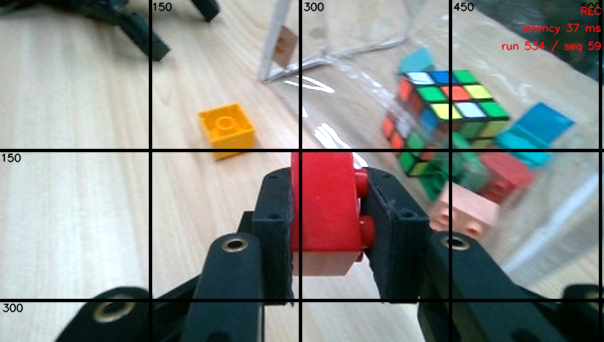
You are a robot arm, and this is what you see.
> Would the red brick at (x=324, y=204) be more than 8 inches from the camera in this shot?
nope
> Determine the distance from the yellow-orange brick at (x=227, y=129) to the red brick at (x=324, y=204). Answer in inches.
5.6 inches
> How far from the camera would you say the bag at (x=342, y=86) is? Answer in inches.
11.8 inches
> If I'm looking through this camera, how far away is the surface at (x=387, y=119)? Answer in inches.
10.0 inches
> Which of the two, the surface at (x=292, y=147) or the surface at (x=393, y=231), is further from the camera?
the surface at (x=292, y=147)
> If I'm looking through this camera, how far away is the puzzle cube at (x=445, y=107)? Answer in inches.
7.9 inches
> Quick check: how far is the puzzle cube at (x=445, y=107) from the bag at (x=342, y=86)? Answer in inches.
4.7 inches
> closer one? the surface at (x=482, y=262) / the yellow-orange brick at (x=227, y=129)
the surface at (x=482, y=262)
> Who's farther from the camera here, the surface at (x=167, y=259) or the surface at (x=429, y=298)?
the surface at (x=167, y=259)
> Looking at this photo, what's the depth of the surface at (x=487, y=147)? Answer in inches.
8.7 inches
